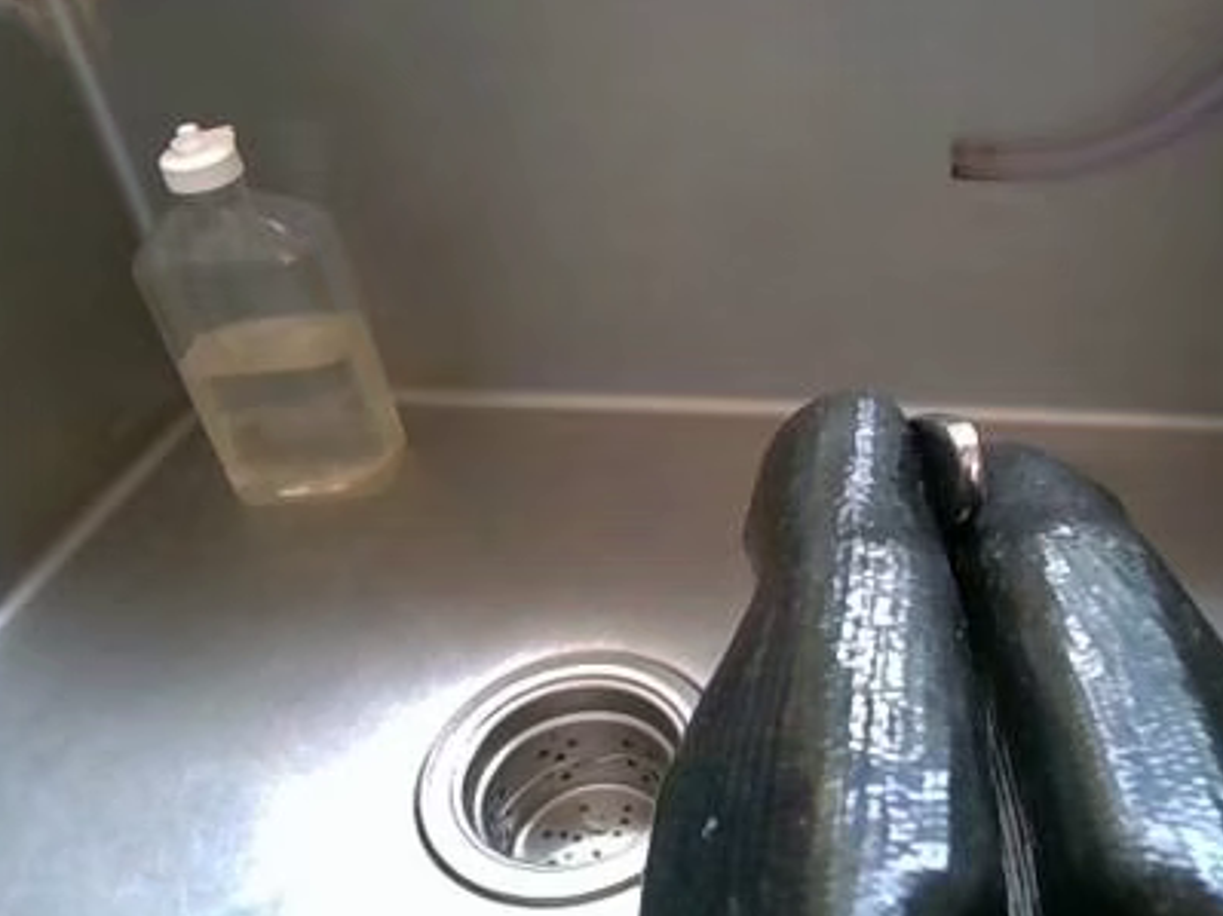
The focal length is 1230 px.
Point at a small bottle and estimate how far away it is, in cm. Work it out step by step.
Pixel: (243, 271)
Edges: (179, 127), (344, 496)
Size in pixels = sqrt((344 - 179)^2 + (496 - 127)^2) = 404 px
True size: about 17.6 cm
Distance from the camera = focal length * true size / size in pixels = 1230 * 17.6 / 404 = 53.6 cm
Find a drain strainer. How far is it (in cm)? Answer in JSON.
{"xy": [544, 776], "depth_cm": 43.6}
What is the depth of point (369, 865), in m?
0.404
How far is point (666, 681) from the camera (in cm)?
45.0
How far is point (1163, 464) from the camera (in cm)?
50.7
